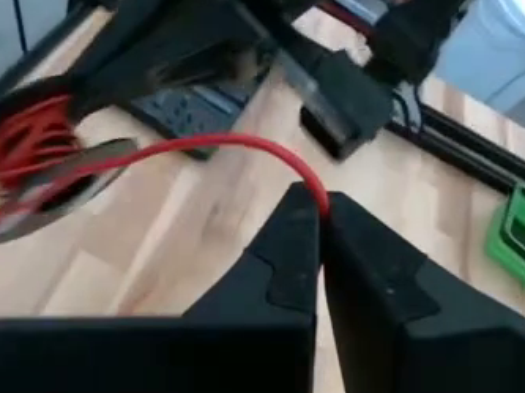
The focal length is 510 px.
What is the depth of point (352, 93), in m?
0.19
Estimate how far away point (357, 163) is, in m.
0.64
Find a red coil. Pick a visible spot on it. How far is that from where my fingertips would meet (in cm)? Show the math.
Where the fingertips would meet: at (321, 209), depth ~ 10.9 cm
Red coil: at (33, 141), depth ~ 18.3 cm
Ahead = object depth - fingertip depth = 18.3 - 10.9 = 7.4 cm
Right of the fingertips ~ -9.6 cm
Down from the fingertips ~ -1.2 cm
Total distance = sqrt(ahead**2 + right**2 + down**2) = sqrt(7.4**2 + (-9.6)**2 + (-1.2)**2) = 12.2 cm
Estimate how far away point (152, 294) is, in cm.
43.8
